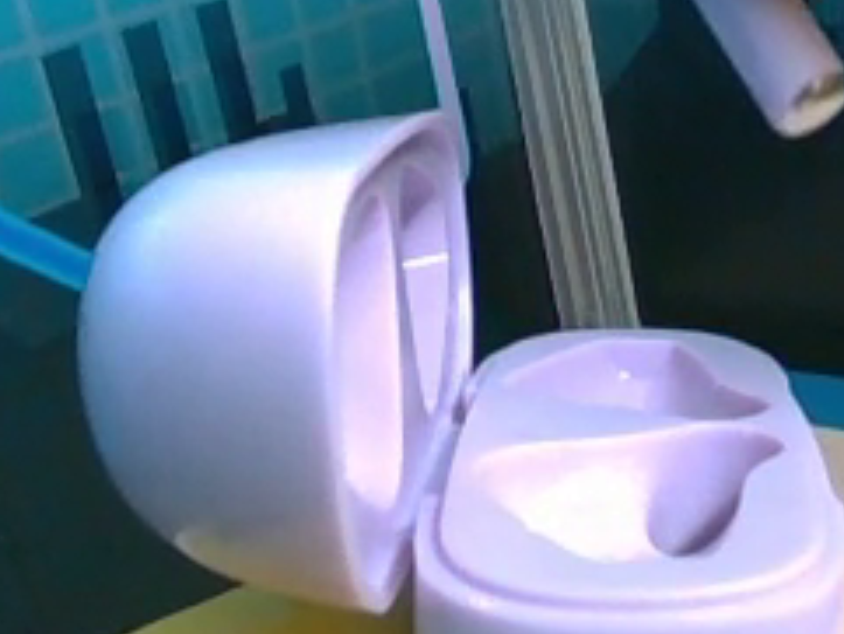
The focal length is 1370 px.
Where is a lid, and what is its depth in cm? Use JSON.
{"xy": [274, 341], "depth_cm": 5.7}
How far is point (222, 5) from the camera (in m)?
0.678
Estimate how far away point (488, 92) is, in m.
0.838
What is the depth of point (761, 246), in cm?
83.7
